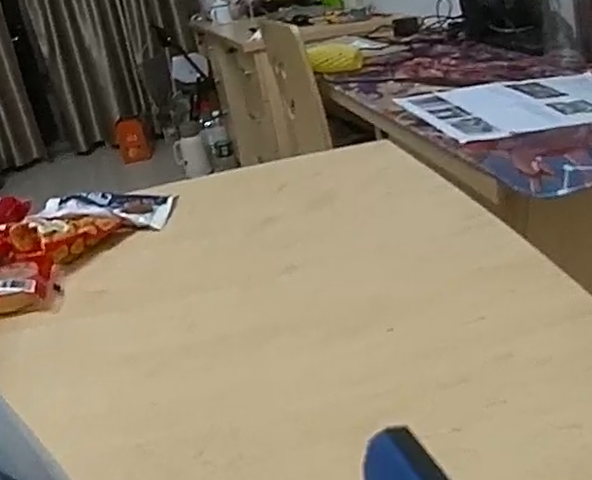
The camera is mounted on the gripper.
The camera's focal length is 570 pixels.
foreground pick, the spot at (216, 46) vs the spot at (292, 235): The spot at (292, 235).
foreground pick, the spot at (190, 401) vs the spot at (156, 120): The spot at (190, 401).
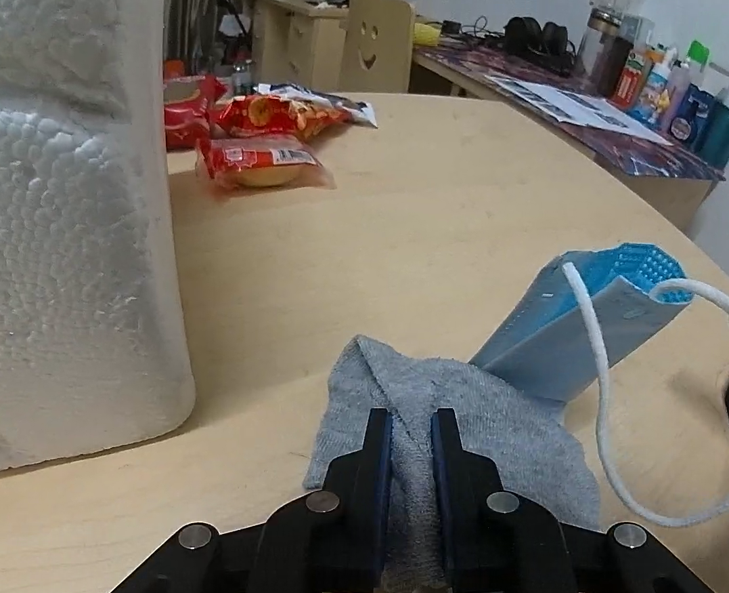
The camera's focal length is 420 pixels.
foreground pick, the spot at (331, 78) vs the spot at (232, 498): The spot at (232, 498).
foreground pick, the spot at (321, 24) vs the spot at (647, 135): The spot at (647, 135).
